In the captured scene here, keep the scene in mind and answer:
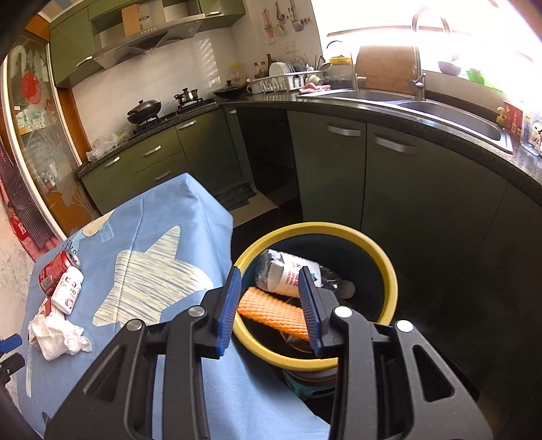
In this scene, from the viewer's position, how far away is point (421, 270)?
511mm

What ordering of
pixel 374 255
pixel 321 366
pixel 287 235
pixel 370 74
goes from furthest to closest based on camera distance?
1. pixel 370 74
2. pixel 287 235
3. pixel 374 255
4. pixel 321 366

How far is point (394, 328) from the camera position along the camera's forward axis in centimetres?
6.4

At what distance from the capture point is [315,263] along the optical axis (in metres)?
0.33

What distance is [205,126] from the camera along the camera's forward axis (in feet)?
4.75

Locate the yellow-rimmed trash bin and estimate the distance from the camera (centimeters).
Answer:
(382, 263), 25.8 centimeters

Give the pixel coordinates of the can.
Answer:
[56,270]

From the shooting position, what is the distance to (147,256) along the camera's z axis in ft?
0.97

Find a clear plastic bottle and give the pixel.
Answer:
(291, 273)

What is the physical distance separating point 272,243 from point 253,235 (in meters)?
1.02

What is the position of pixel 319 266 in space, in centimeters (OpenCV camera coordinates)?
(8.3, 7.4, 32.9)

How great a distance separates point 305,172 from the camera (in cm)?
89.6

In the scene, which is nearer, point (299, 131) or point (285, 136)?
point (299, 131)

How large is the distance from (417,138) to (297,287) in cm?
42.5

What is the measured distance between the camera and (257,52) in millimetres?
1388

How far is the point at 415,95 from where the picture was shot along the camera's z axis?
0.61m

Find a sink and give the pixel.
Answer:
(450, 115)

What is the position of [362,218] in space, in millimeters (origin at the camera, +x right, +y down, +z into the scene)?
(336, -13, 696)

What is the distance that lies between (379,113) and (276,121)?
0.57 metres

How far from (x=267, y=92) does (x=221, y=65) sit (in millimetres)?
915
